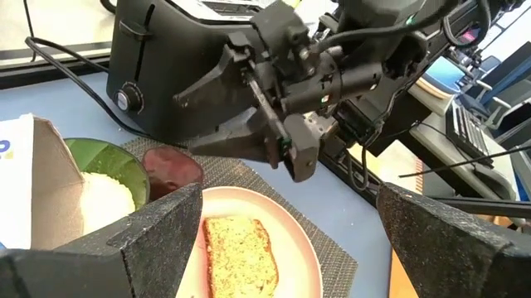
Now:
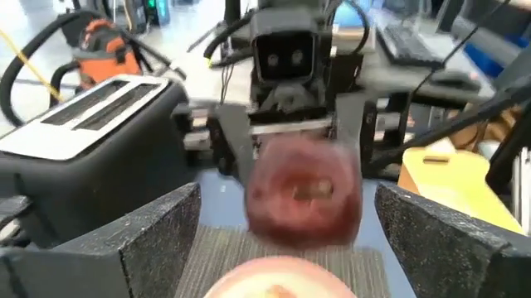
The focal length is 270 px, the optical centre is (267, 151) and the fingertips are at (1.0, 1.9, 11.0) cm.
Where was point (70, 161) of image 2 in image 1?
[194, 19]
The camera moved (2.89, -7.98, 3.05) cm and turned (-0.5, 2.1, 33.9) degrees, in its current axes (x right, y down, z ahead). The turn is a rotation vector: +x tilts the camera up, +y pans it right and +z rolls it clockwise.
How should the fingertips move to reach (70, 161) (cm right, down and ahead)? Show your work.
In image 1: (194, 19)
Lens distortion: small
With the camera's turn undone = (194, 19) rotated by (0.5, -2.1, -33.9) degrees = (120, 81)
Shift in y = 81 - 161 = -80 px
Pixels from centre = 81 - 151 = -70 px
Depth = (focal length * move down - pixels from centre * move ahead) / shift = (270 * (-7.98) - (-70) * 3.05) / (-80) = (-2154.6 - (-213.5)) / (-80) = -1941.1 / (-80) = 24.3 cm
Right of the camera ≈ -18.0 cm
Down from the camera ≈ 0.9 cm
From the fingertips = (right, down, depth) - fingertips = (-18.0, 0.9, 24.3) - (1.0, 1.9, 11.0) = (-19.0, -1.0, 13.3) cm
Is that point where the fingertips would close? no
